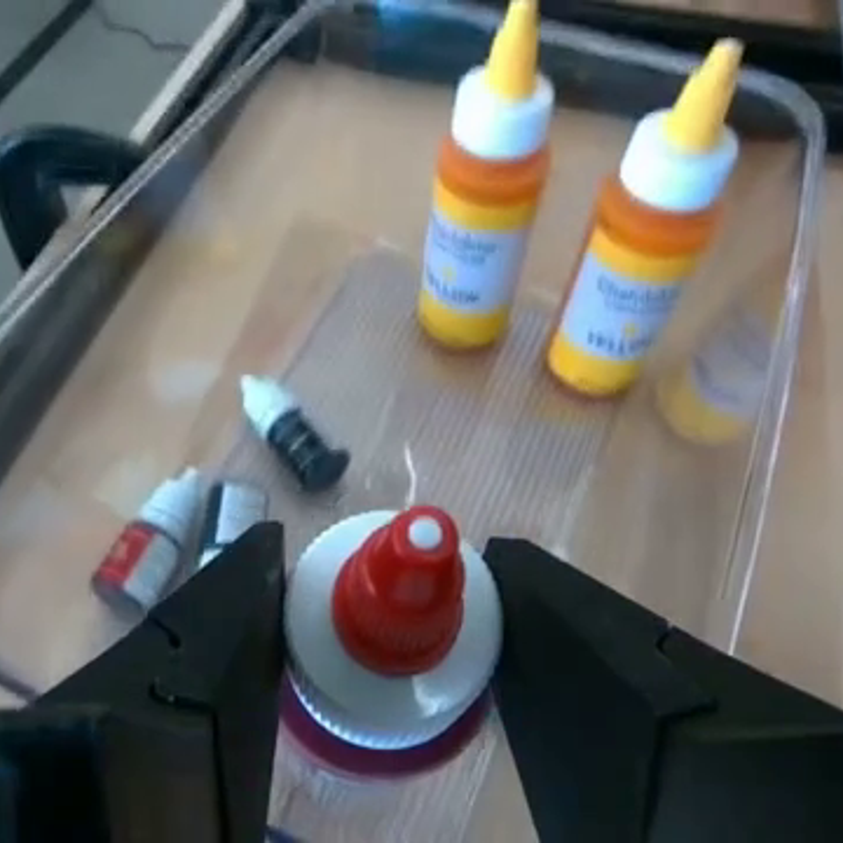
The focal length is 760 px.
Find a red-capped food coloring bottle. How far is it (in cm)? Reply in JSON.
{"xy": [392, 595], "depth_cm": 7.9}
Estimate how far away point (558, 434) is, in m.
0.252
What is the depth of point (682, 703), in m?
0.061
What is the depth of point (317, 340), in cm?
27.7
